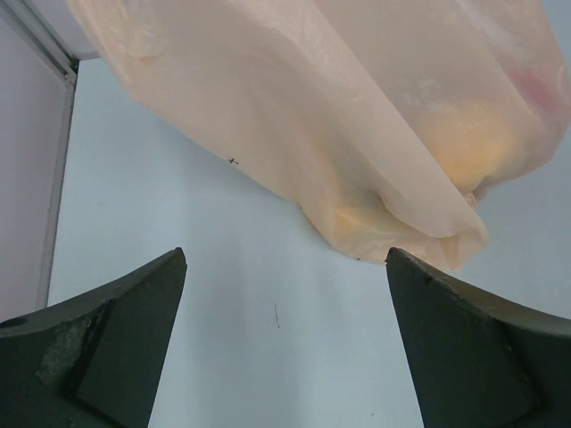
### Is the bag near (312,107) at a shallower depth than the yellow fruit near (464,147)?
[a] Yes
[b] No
a

